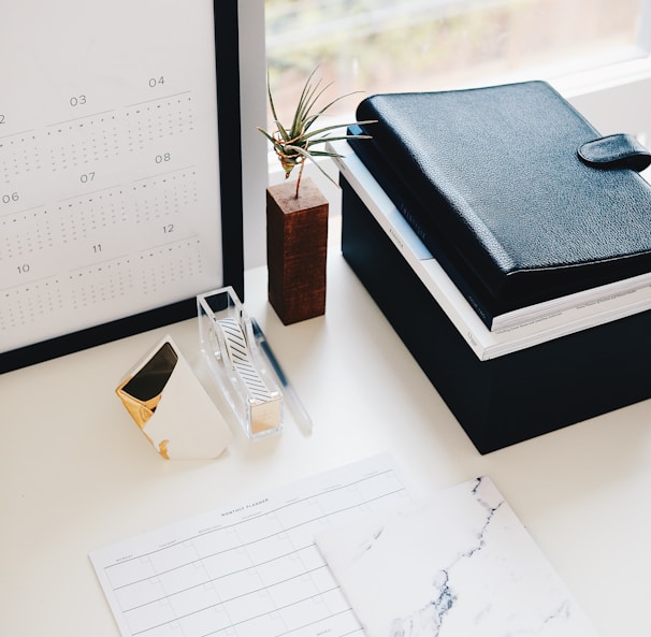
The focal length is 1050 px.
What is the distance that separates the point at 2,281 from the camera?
1008 millimetres

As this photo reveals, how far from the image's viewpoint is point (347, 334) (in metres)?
1.12

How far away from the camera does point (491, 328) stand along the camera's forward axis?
0.92m

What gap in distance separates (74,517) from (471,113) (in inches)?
22.0

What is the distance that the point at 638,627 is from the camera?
0.87 metres

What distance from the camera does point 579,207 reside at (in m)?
0.97

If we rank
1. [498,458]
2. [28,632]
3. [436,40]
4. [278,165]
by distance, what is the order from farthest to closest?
[436,40] → [278,165] → [498,458] → [28,632]

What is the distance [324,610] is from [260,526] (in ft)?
0.34

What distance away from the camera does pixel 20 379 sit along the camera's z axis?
1067 mm

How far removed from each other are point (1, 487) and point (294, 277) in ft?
1.17

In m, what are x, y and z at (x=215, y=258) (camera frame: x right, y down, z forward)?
(-0.12, -0.06, 1.11)

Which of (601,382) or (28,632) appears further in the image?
(601,382)

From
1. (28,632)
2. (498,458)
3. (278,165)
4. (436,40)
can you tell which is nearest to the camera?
(28,632)

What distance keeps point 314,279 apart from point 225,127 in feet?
0.63

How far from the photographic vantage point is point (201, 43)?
37.4 inches

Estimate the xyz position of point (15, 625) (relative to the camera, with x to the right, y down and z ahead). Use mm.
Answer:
(-255, 252, 862)

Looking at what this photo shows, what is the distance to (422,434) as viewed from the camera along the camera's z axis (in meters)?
1.03

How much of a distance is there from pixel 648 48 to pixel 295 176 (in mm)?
565

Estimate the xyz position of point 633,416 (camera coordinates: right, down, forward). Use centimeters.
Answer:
(31, 10, 105)

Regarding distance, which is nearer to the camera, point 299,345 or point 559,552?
point 559,552

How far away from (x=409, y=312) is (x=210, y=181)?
242mm

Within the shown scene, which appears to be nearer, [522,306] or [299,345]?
[522,306]

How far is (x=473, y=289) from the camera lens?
0.94 meters
